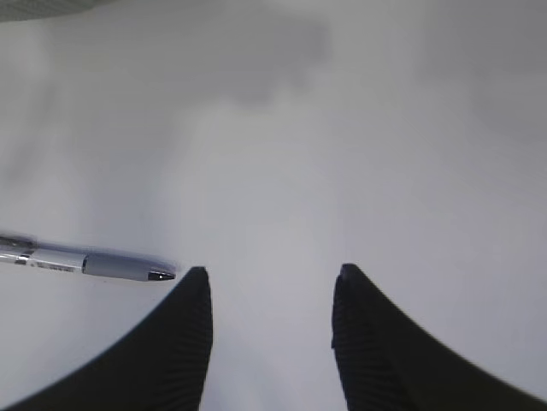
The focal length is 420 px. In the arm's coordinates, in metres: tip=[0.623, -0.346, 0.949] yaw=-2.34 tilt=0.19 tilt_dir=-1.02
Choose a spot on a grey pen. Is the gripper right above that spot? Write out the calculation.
Grey pen: at (18, 250)
Where the gripper would land: (255, 170)
Error right in the image ≈ -0.146 m
Error up in the image ≈ -0.046 m
Image right, in the arm's axes = (cos(yaw), sin(yaw)) = (cos(-2.34), sin(-2.34)) = (-0.696, -0.718)
Image up, in the arm's axes = (-sin(yaw), cos(yaw)) = (0.718, -0.696)
Move = error right × image right + error up × image up = -0.146 × (-0.696, -0.718) + (-0.046) × (0.718, -0.696) = (0.069, 0.137) m
Goal = tip + move = (0.623, -0.346) + (0.069, 0.137) = (0.692, -0.209) m
Length of the move = √(0.069² + 0.137²) = 0.153 m
Lined up (within 0.02 m)? 0.153 ≥ 0.02, so no
